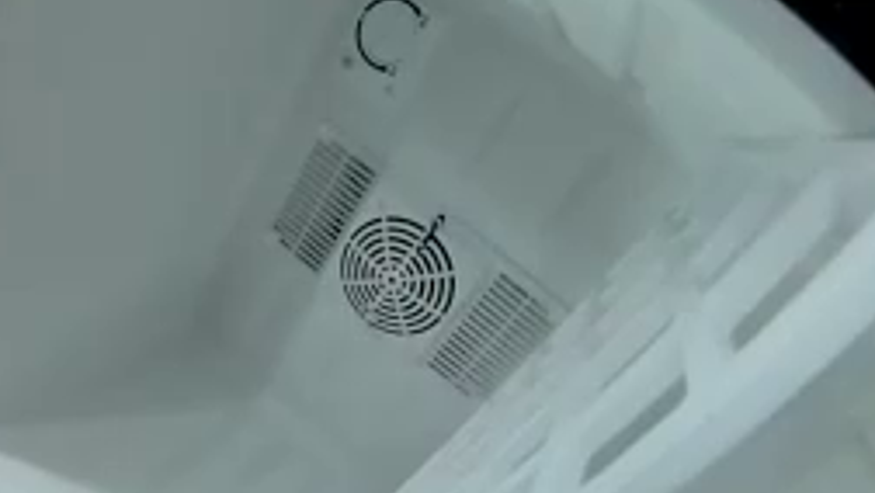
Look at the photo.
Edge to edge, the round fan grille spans seventy-five millimetres.
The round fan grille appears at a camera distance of three hundred thirty-four millimetres.
